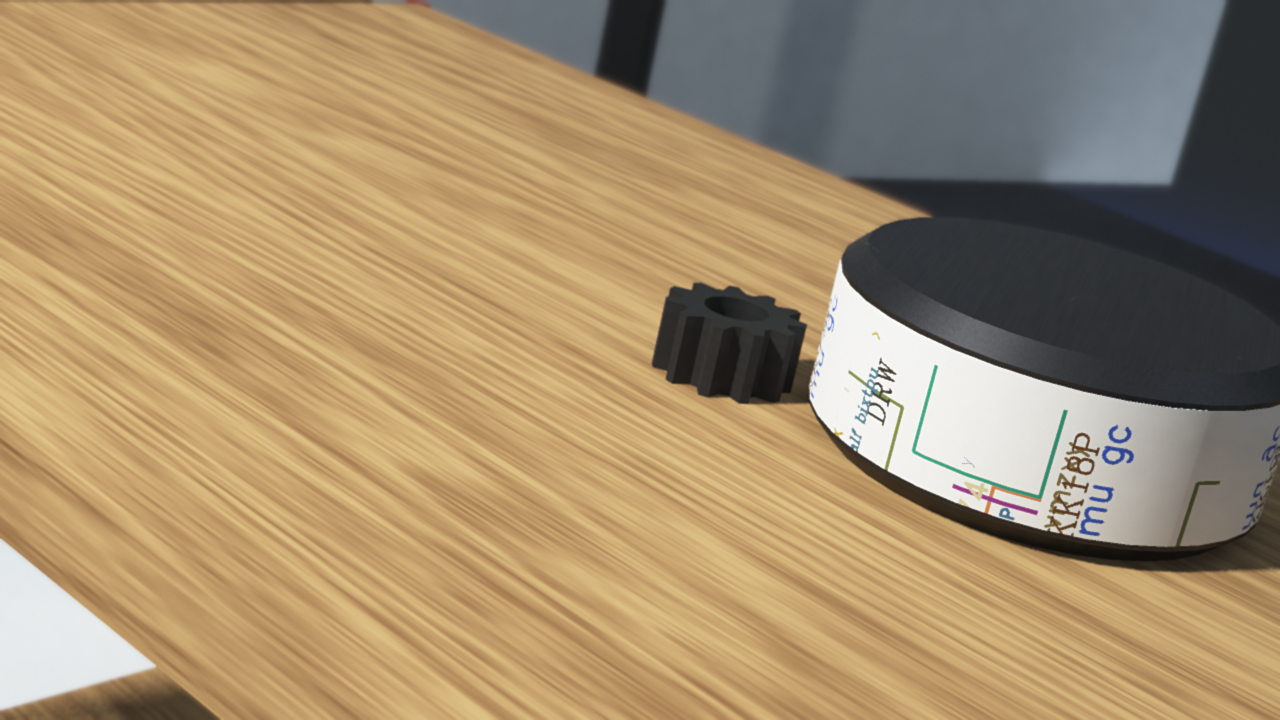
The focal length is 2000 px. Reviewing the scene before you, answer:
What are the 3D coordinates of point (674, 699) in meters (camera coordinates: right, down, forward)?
(0.005, 0.045, 0.266)

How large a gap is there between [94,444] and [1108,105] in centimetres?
561.5

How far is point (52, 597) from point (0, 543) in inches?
1.78

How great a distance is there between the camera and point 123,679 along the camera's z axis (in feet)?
2.214

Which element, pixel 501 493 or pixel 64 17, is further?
pixel 64 17

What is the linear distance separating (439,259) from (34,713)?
0.307 metres

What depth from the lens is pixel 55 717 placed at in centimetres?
64.6

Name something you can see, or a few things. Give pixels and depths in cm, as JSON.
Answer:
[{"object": "gear", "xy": [728, 343], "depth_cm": 37.1}]

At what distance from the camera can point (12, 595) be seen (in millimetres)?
743

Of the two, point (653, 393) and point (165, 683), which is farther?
point (165, 683)

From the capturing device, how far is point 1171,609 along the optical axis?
32.5cm

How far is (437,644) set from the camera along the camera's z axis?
267mm

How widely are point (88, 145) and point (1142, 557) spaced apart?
9.64 inches

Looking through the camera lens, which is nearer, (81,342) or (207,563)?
(207,563)

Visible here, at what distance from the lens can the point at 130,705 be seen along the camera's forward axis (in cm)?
66.1

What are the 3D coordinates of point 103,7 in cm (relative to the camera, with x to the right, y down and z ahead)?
(-15.2, -10.0, 56.5)

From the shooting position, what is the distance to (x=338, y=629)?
0.870ft

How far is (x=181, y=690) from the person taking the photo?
675mm
